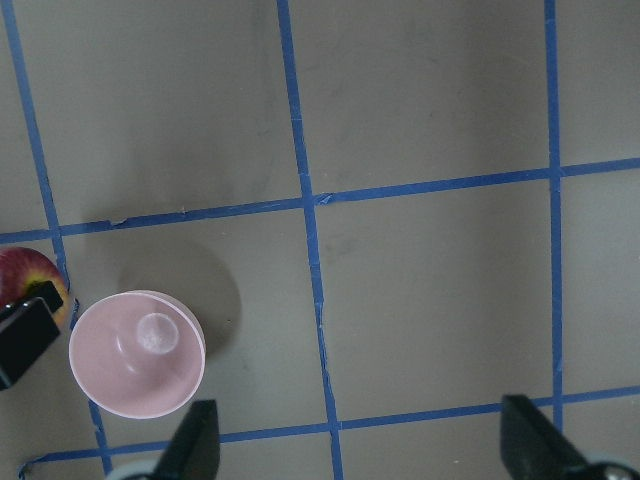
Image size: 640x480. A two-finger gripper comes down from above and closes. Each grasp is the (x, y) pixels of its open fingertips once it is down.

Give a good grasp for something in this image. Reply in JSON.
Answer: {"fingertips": [[155, 371], [163, 421]]}

